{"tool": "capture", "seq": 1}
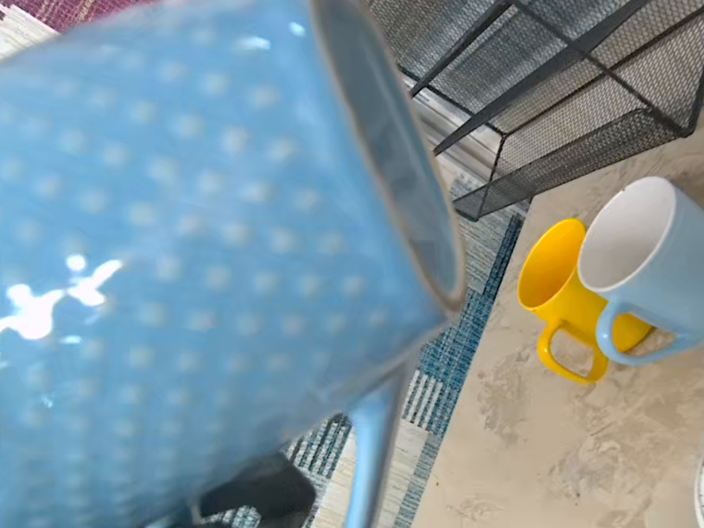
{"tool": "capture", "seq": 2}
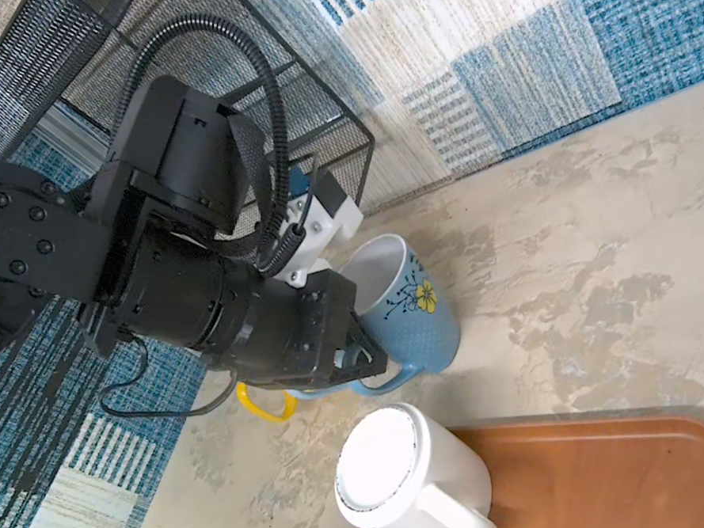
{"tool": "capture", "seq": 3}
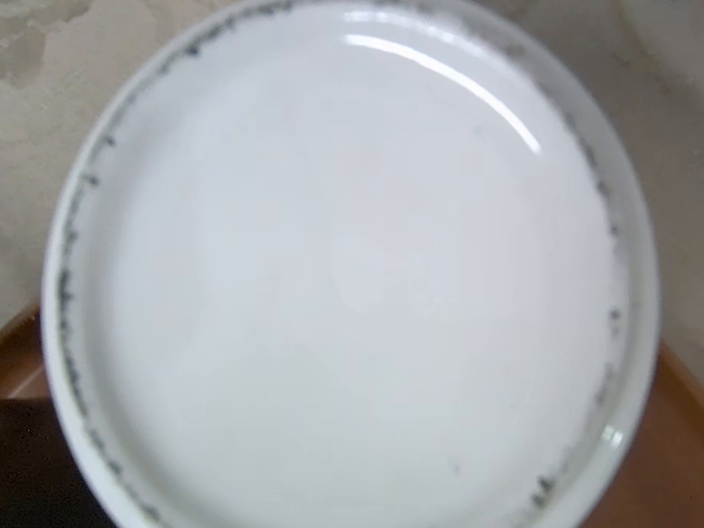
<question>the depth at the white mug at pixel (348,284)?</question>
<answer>0.069 m</answer>
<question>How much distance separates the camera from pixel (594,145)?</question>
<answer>0.066 m</answer>
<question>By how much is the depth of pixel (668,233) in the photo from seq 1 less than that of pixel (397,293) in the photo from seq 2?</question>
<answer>0.086 m</answer>
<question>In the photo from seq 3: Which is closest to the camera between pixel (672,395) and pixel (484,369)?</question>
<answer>Pixel (484,369)</answer>
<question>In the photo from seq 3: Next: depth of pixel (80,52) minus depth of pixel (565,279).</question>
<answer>0.115 m</answer>
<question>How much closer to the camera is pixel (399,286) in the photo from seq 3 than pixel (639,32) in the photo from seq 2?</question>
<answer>0.400 m</answer>
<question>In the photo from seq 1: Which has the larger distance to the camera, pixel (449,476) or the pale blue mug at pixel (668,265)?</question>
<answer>Pixel (449,476)</answer>
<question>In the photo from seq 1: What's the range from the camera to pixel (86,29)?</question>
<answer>0.074 m</answer>
